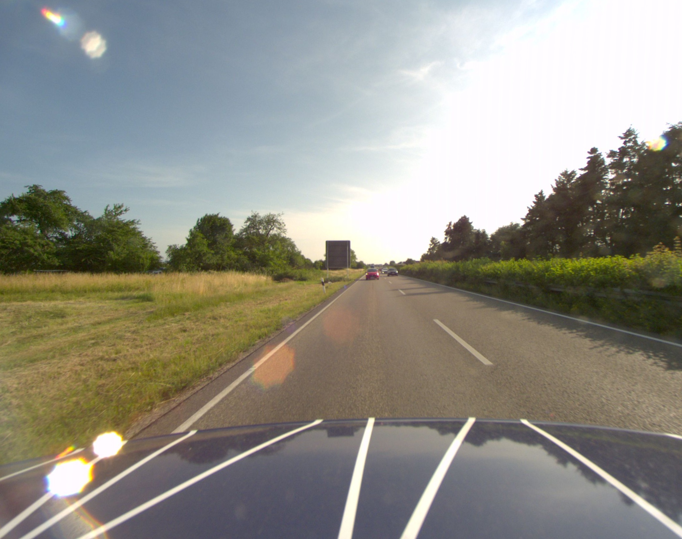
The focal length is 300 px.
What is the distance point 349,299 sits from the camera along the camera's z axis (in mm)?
15767

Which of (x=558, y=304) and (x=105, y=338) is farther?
(x=558, y=304)

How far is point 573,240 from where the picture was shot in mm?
33518

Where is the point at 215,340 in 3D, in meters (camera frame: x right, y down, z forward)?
(-3.00, 1.73, 7.61)

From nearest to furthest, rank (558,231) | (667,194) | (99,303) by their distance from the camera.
(99,303), (667,194), (558,231)

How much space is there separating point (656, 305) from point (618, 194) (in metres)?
34.6

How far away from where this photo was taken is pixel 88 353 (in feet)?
25.2

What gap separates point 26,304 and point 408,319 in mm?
19191

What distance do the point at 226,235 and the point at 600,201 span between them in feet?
154

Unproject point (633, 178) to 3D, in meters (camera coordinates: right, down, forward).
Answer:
(29.01, -8.97, 26.34)

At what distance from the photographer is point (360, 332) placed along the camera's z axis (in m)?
7.62

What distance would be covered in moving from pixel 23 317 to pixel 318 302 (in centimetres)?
1096

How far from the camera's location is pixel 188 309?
41.5ft

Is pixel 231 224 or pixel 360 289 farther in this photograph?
pixel 231 224

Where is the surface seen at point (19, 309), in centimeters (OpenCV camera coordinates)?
(-1364, 173, 1434)

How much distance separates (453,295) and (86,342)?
14592 mm

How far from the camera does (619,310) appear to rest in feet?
22.6

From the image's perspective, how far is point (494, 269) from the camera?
15.5m

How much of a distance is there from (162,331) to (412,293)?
12231mm

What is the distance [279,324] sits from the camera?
896 cm

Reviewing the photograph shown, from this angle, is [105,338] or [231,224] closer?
[105,338]

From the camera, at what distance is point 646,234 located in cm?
2402

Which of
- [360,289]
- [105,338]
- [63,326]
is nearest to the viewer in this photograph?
[105,338]
